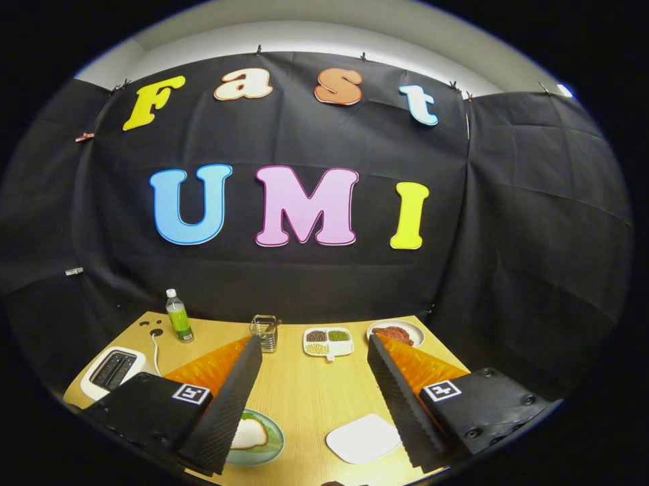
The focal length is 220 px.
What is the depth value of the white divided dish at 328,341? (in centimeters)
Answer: Approximately 63.8 centimeters.
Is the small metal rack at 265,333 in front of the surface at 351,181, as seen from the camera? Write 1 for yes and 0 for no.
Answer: 1
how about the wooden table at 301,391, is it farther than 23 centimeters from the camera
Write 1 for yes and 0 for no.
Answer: 1
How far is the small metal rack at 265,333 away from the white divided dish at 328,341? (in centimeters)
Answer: My estimate is 20.5 centimeters.
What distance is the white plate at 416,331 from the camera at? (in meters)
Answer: Approximately 0.670 meters.
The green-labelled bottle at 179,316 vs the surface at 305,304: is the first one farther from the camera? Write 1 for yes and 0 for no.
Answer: 0
